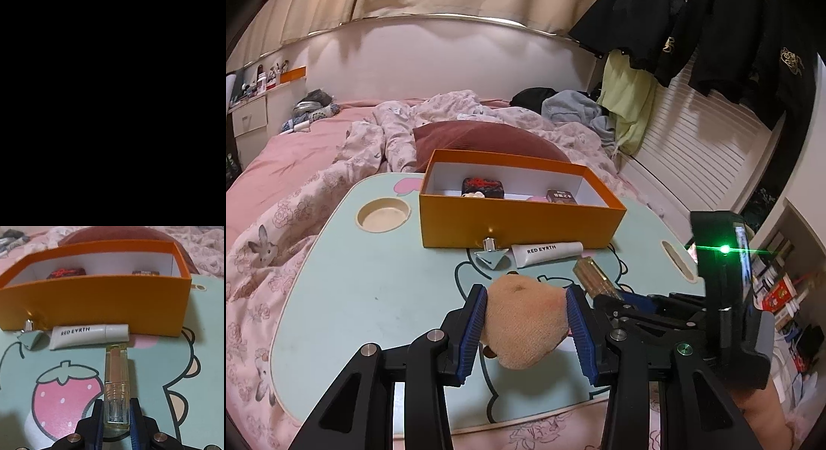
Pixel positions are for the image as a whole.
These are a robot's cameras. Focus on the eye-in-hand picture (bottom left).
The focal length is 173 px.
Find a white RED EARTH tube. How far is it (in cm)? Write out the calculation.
Position in the image: (87, 335)
Edges: (87, 325), (89, 345)
Span in the image = sqrt((89 - 87)**2 + (345 - 325)**2) = 20 px
Physical span ~ 2.1 cm
Depth = focal length * physical span / span in the image = 173 * 2.1 / 20 = 18.2 cm
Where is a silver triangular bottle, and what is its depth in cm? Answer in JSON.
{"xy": [30, 336], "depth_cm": 17.5}
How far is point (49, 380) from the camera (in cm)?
15.4
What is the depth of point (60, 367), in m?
0.163
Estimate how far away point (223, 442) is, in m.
0.105
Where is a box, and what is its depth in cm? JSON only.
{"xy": [93, 303], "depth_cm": 15.2}
